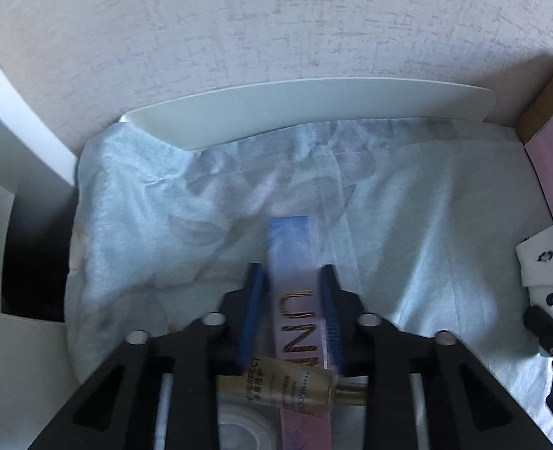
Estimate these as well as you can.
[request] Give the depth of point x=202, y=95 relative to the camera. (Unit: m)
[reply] 0.148
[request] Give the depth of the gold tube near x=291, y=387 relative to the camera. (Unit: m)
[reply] 0.079
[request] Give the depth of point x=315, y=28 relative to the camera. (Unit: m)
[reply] 0.112
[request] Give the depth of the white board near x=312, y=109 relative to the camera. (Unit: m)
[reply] 0.173
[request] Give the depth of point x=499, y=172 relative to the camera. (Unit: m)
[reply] 0.165
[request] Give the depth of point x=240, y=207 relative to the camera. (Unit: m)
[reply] 0.162
